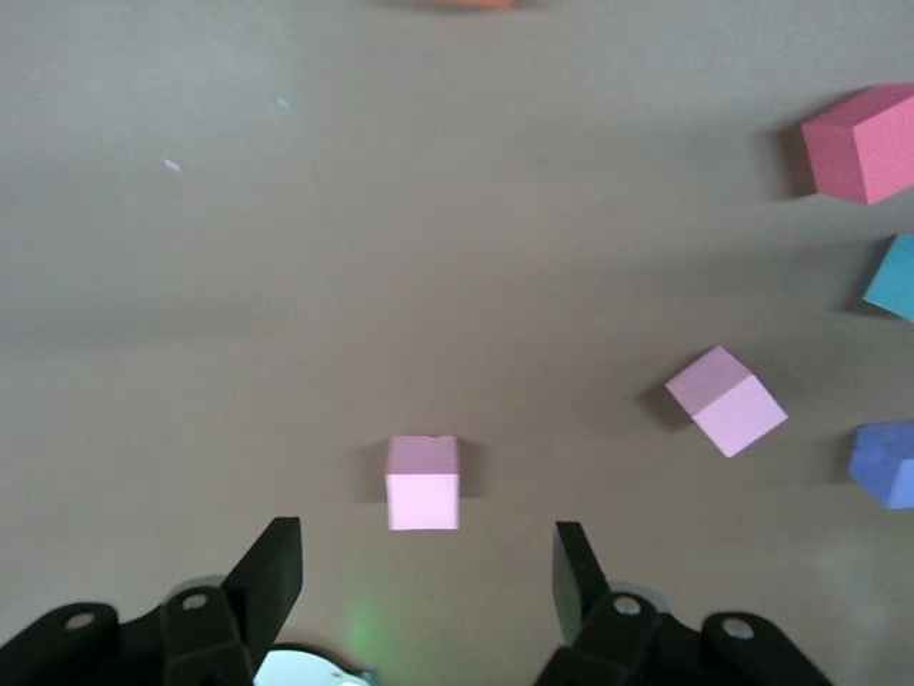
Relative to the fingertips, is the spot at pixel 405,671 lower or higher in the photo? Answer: Lower.
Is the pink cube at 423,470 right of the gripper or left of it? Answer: Left.
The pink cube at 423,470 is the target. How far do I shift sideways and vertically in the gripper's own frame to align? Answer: 0.9in left and 2.8in down.
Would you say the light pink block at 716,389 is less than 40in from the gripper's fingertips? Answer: Yes.
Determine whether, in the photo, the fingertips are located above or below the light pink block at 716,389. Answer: Below.
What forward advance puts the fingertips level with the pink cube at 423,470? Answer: 12.4in.
